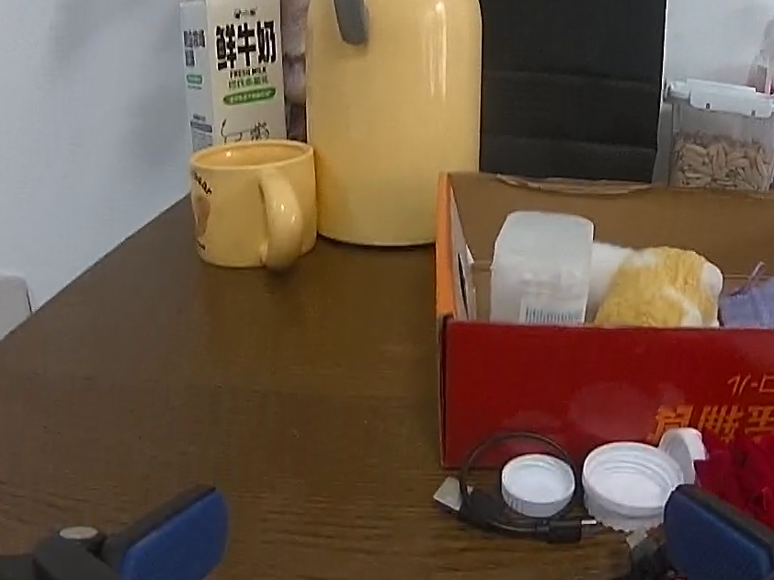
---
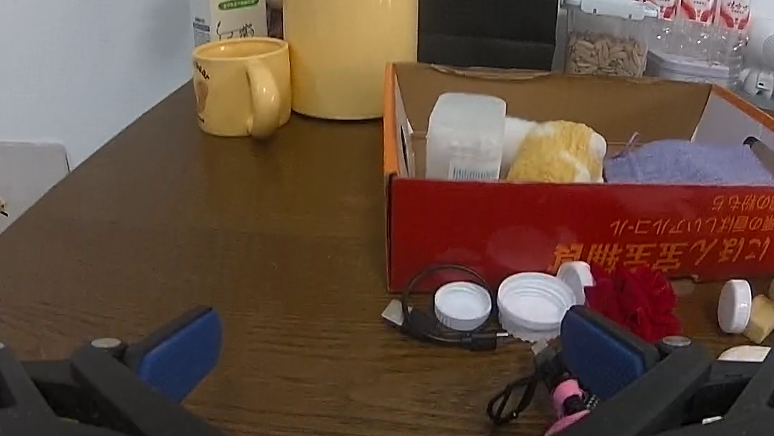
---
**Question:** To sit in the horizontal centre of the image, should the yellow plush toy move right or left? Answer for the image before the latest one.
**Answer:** Left.

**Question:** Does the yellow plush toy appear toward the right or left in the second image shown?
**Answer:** Right.

